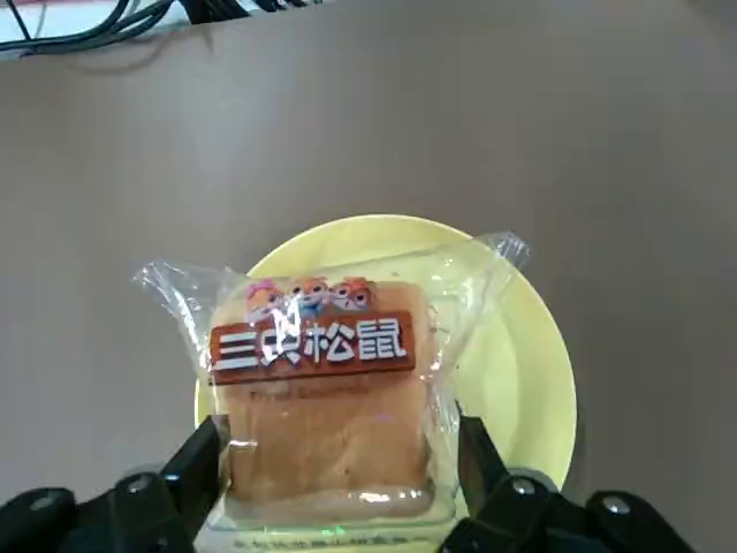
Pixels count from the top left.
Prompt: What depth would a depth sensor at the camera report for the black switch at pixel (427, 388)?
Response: no black switch in this image

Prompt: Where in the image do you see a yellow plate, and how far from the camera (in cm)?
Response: (522, 360), 23.0 cm

